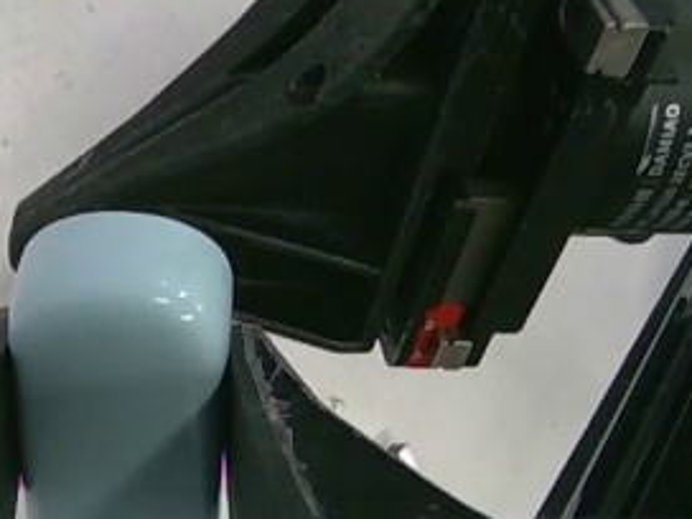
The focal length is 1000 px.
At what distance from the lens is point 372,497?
3.31 inches

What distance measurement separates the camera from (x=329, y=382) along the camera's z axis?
1.334ft

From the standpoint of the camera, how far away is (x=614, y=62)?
159 mm

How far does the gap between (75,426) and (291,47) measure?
0.293 ft

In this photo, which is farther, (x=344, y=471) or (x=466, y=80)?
(x=466, y=80)

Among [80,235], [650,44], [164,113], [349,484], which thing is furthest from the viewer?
[164,113]

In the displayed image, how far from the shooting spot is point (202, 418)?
12.7 centimetres

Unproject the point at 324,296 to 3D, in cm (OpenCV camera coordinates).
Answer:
(-0.5, 0.8, 21.0)

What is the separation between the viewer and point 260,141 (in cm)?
18.2

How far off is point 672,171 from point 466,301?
4.4cm

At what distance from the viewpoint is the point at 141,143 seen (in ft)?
0.656

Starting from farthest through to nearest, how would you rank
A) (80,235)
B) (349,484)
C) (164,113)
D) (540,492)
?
(540,492) > (164,113) > (80,235) > (349,484)

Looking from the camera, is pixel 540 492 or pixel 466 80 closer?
pixel 466 80

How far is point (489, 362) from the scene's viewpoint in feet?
1.535

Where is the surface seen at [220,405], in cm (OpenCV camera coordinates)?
(-1.6, 1.9, 12.9)

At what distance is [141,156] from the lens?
0.196 m

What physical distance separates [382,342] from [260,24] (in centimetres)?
7.1

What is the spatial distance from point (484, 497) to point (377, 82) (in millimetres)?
308

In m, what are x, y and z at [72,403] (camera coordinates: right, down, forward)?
(-0.034, 0.018, 0.124)

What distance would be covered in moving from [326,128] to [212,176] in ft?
0.083

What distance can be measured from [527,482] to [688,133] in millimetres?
299

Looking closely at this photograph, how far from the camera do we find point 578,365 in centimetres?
50.4
